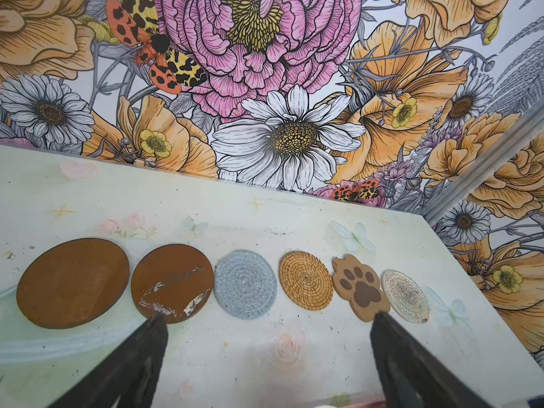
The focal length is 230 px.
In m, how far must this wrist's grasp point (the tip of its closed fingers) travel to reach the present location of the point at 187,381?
0.245

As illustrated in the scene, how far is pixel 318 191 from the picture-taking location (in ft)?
2.098

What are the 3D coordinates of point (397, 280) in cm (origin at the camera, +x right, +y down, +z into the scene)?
(27.1, 15.3, 50.1)

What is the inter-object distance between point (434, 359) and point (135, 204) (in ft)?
1.447

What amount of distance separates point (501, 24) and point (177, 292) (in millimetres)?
712

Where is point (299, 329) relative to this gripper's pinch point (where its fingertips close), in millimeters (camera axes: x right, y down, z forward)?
(44, 132, 262)

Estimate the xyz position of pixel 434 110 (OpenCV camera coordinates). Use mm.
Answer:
(374, -202, 522)

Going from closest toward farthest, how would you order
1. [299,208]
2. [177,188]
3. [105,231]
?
1. [105,231]
2. [177,188]
3. [299,208]

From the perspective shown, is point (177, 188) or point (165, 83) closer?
point (165, 83)

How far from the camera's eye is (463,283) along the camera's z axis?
588 mm

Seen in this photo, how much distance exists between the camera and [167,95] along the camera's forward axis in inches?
16.01

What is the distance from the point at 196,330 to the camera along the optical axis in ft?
1.006

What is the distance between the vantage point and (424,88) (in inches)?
18.94

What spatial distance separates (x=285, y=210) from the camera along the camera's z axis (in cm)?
53.1

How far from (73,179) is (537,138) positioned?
1.024 m

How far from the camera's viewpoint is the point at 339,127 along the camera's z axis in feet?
1.669

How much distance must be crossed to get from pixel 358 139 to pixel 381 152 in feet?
0.286

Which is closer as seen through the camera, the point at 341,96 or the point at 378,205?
the point at 341,96

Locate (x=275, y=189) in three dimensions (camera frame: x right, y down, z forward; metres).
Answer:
(0.008, -0.035, 0.585)

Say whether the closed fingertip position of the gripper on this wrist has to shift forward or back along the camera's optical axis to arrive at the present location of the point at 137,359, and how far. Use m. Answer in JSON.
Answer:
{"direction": "back", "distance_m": 0.019}

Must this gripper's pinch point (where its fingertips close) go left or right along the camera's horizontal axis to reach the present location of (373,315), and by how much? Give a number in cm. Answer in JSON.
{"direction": "right", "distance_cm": 18.3}

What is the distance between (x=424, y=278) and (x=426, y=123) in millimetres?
343

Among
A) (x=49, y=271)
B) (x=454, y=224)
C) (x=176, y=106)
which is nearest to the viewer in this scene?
(x=49, y=271)

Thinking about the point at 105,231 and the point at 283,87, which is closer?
the point at 105,231

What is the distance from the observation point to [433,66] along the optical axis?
45.2cm

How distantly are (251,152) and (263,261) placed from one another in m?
0.233

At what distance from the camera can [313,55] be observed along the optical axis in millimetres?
402
